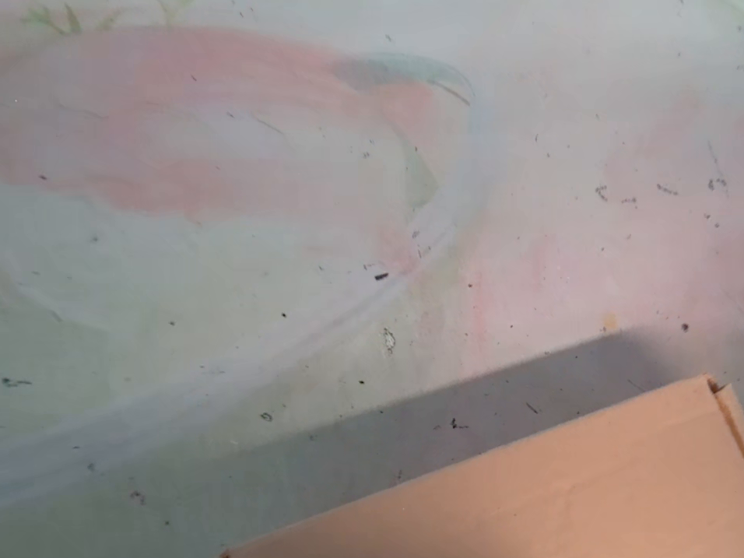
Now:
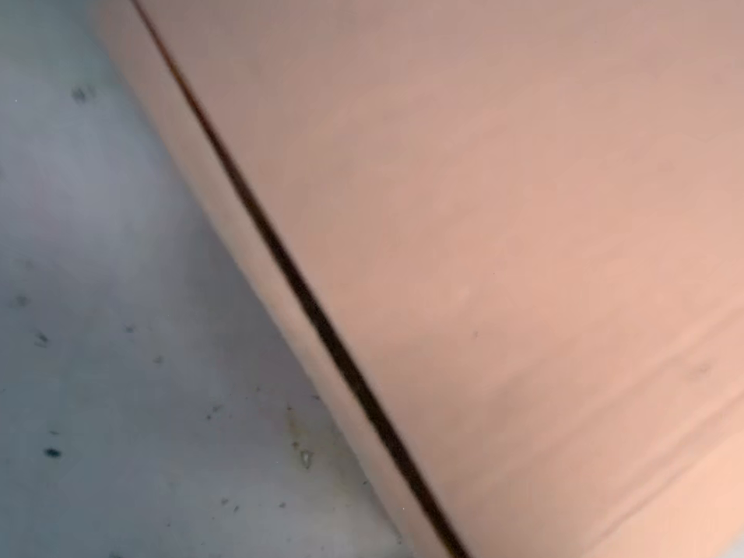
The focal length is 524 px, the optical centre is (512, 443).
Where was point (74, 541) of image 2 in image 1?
out of view
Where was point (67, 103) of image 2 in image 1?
out of view
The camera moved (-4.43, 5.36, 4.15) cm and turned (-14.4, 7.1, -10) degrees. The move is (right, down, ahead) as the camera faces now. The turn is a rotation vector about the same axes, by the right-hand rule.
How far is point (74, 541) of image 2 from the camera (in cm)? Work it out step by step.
Same point in image 1: out of view, so can't triangulate
Estimated depth: about 10.7 cm
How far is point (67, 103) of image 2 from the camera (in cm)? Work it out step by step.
Same point in image 1: out of view, so can't triangulate
Estimated depth: about 10.3 cm
